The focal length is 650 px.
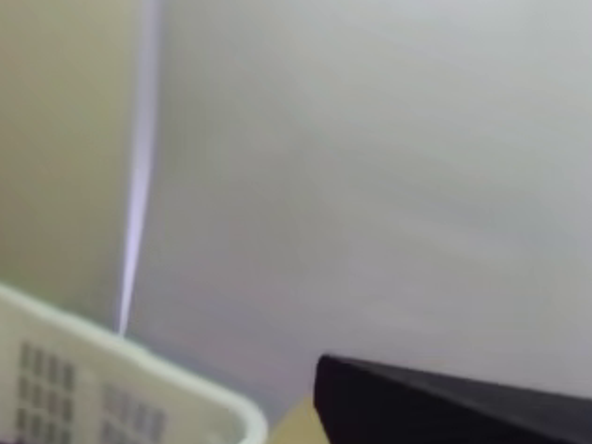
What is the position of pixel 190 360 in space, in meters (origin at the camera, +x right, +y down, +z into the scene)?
(-0.144, 0.196, 0.889)

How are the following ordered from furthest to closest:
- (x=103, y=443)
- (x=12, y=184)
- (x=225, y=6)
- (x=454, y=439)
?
(x=12, y=184) > (x=225, y=6) > (x=103, y=443) > (x=454, y=439)

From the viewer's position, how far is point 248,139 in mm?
769

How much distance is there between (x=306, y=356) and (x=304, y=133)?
0.273 meters

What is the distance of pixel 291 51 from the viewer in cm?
71.7

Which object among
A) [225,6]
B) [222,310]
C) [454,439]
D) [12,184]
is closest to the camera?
[454,439]

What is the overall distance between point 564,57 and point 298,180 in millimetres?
333

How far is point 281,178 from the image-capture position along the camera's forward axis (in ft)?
2.501

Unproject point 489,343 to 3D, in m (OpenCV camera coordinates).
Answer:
(0.219, 0.131, 0.686)

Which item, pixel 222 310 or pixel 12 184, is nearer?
pixel 222 310

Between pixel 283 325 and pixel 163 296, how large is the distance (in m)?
0.193

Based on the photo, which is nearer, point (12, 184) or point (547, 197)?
point (547, 197)

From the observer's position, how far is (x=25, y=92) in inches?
37.04

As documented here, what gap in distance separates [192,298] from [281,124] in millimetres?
277

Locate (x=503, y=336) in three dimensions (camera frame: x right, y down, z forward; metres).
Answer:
(0.231, 0.122, 0.677)

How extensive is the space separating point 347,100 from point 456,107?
4.83 inches

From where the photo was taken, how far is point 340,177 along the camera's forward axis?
0.728 meters

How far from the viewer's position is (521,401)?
0.075 meters

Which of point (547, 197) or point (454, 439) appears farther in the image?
point (547, 197)

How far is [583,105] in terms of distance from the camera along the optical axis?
1.941ft

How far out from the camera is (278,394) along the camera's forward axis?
2.707 ft

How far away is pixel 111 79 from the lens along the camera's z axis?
855 millimetres

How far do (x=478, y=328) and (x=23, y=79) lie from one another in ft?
2.485
